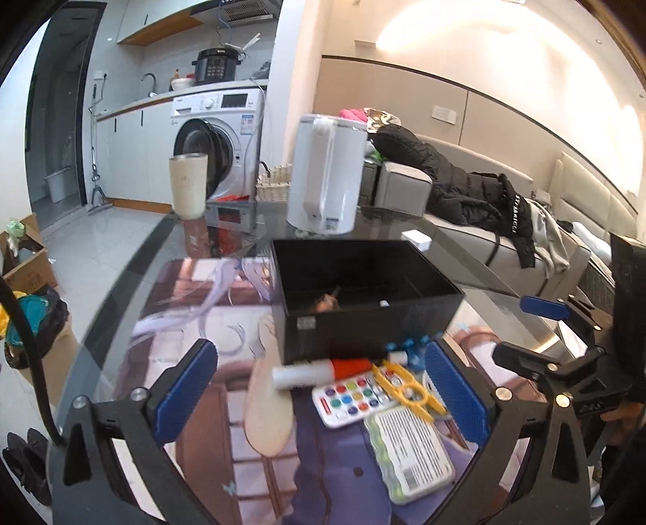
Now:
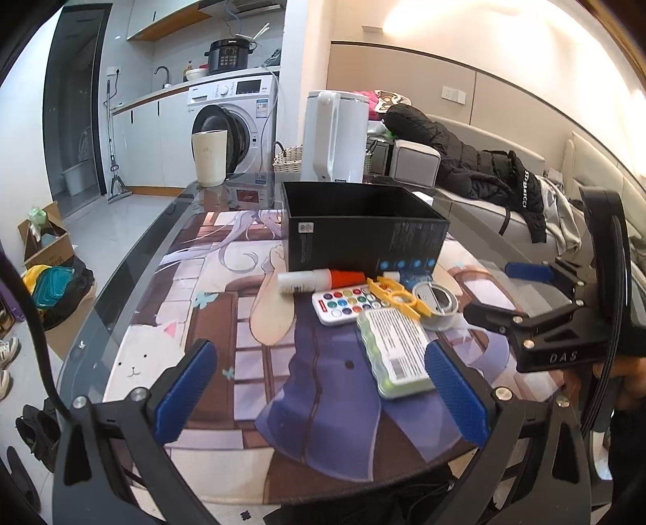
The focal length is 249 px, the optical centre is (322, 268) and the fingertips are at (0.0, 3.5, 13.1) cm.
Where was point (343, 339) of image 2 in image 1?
[350, 443]
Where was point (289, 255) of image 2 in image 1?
[286, 345]
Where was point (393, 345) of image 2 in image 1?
[405, 453]
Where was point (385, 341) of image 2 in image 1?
[397, 450]
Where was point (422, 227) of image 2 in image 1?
[437, 306]
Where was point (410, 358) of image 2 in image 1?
[422, 464]
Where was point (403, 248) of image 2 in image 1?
[412, 328]
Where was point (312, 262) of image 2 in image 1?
[311, 354]
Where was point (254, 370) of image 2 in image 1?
[257, 485]
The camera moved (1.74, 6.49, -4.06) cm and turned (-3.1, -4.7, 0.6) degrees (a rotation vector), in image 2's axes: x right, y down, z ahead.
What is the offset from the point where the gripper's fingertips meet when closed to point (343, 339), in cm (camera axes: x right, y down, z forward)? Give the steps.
In image 1: (350, 443)
Lens distortion: too large to triangulate
Estimated depth: about 19.9 cm
Right of the camera: about 1.8 cm
Down from the camera: about 5.8 cm
From the fingertips = (right, down, depth) - fingertips = (1.8, 5.8, 19.9) - (0.0, 3.5, 13.1) = (1.8, 2.3, 6.8) cm
Between the fingers? no
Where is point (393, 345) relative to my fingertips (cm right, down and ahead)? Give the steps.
In image 1: (405, 453)
Lens distortion: too large to triangulate
Estimated depth: about 17.3 cm
Right of the camera: about 5.3 cm
Down from the camera: about 5.7 cm
From the fingertips = (right, down, depth) - fingertips = (5.3, 5.7, 17.3) - (0.0, 3.5, 13.1) = (5.3, 2.2, 4.2) cm
Between the fingers? no
